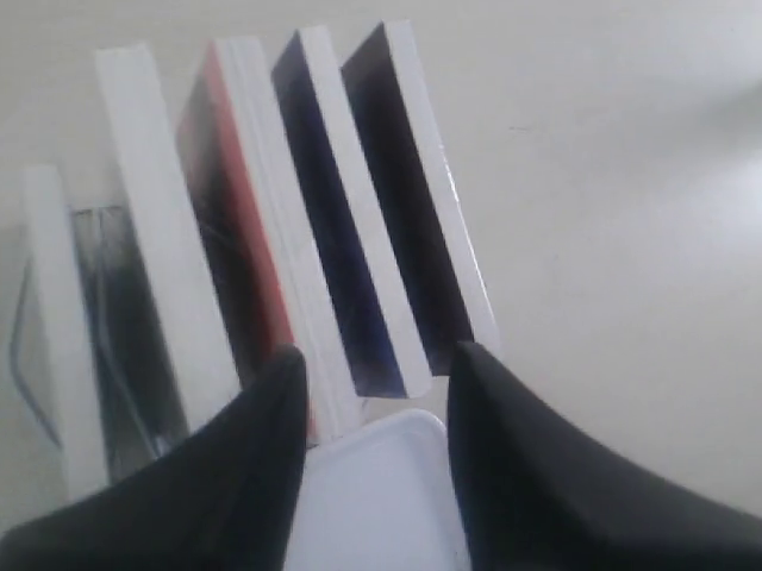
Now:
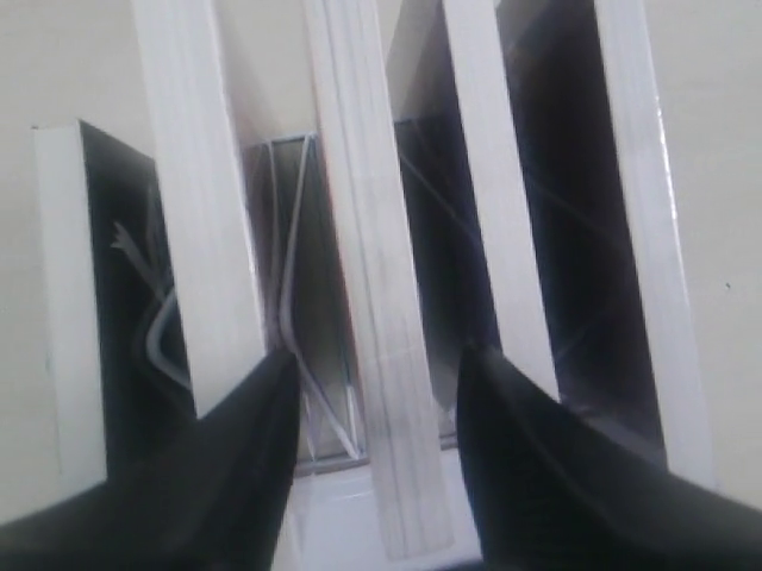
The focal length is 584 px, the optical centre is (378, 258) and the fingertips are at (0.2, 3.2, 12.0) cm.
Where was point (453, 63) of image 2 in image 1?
[321, 115]
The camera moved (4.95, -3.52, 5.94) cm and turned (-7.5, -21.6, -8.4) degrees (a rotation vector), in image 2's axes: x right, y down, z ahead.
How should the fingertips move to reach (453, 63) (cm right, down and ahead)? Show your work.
Same point in image 1: (321, 115)
Lens distortion: small
With the camera's turn undone = (321, 115) rotated by (7.5, 21.6, 8.4) degrees = (578, 32)
Parallax in x = 578 - 453 = 125 px
Pixels from centre = 578 - 378 = 200 px
Depth = (focal length * move right - pixels from centre * move ahead) / parallax = (584 * 4.95 - 200 * 5.94) / 125 = (2890.8 - 1188) / 125 = 1702.8 / 125 = 13.6 cm
Right of the camera = (x - centre x) * depth / focal length = (453 - 378) * 13.6 / 584 = 1.7 cm
Down from the camera = (y - centre y) * depth / focal length = (63 - 258) * 13.6 / 584 = -4.5 cm
Offset = (right, down, depth) - fingertips = (1.7, -4.5, 13.6) - (0.2, 3.2, 12.0) = (1.5, -7.7, 1.6) cm
Would closing now pinch that exact spot? no
